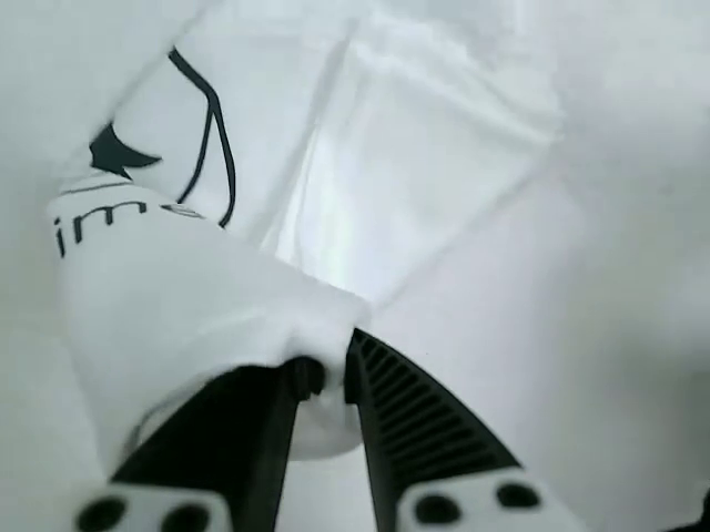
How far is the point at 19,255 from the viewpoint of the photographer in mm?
241

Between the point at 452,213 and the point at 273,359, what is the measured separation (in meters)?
0.12

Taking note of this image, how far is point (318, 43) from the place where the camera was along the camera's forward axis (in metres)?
0.21

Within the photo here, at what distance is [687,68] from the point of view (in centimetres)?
20.5

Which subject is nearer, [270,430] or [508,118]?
[270,430]

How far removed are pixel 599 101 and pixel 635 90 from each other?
0.048 ft

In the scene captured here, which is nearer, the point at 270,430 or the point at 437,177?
the point at 270,430

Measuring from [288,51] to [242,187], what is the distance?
62 mm

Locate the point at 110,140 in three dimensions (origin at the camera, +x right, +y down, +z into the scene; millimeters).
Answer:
(-109, -55, 225)

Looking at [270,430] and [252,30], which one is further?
[252,30]

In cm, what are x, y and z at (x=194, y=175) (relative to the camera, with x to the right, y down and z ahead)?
(-7.2, -4.0, 22.6)

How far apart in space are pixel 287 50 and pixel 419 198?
0.276 ft

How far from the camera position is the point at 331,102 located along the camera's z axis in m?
0.22

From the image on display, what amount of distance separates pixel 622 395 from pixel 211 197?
216 millimetres

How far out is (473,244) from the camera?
22.8 cm

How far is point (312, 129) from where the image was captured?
0.22m

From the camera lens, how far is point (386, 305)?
237mm

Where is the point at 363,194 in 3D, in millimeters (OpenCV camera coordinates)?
(4, -31, 225)

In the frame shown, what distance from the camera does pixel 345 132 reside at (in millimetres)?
219

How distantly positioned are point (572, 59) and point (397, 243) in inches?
4.11

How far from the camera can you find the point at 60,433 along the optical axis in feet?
0.87
